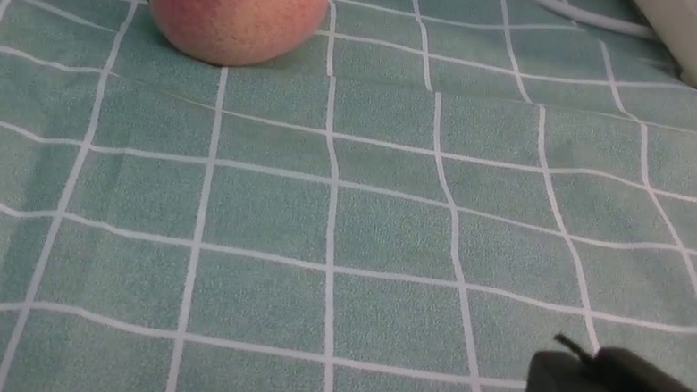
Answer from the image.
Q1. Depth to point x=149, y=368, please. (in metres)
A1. 0.237 m.

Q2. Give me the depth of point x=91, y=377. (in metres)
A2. 0.229 m.

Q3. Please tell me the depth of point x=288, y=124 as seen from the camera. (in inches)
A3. 13.2 in.

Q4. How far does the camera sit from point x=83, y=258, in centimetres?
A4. 25.8 cm.

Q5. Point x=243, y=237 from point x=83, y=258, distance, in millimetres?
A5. 56 mm.

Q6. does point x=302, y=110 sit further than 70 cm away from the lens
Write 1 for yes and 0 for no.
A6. 0

